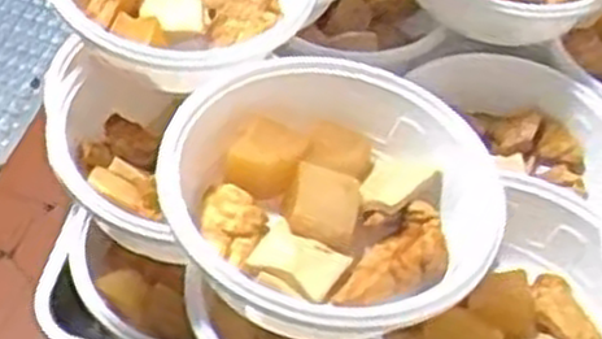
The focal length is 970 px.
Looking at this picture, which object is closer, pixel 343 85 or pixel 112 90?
pixel 343 85

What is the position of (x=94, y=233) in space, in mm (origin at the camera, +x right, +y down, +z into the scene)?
(-156, 48, 719)

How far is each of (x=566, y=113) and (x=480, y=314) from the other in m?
0.24

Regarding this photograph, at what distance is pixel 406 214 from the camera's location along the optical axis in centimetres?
53.9

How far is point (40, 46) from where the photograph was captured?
78.15 inches

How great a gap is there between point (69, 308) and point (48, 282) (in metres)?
0.03

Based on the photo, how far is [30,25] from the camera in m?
1.99

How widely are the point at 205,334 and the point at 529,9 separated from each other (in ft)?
1.10

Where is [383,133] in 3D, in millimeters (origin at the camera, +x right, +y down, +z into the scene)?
(47, -21, 576)

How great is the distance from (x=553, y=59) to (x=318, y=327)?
1.288ft

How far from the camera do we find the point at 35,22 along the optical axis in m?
1.99

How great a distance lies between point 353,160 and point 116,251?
222mm

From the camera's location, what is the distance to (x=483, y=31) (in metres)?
0.76

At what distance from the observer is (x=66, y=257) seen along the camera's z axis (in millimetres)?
663

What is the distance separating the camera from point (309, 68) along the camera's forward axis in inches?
22.35

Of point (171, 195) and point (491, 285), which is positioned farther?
point (491, 285)

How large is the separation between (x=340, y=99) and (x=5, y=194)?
1.28m

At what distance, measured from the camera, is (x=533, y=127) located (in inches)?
30.09

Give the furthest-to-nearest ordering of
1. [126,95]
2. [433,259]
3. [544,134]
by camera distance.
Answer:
[544,134]
[126,95]
[433,259]

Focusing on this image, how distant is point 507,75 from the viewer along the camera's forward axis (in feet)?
2.52

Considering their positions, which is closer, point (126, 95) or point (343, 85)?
point (343, 85)

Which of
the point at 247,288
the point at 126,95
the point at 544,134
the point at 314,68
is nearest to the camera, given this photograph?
the point at 247,288

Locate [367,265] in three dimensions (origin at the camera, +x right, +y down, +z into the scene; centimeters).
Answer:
(3.4, 5.0, 52.0)
